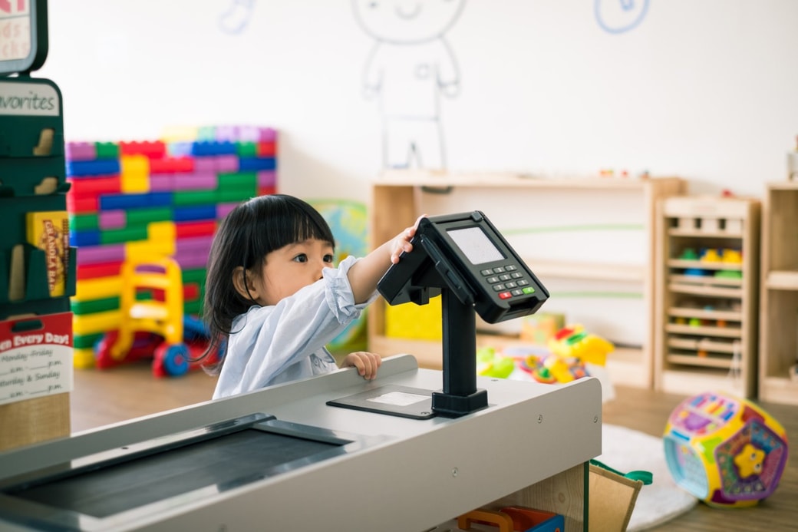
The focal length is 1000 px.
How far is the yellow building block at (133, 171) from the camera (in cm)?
483.6
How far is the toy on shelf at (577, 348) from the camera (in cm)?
339.1
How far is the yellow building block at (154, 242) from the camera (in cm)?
493.0
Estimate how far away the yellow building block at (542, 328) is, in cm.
450.8
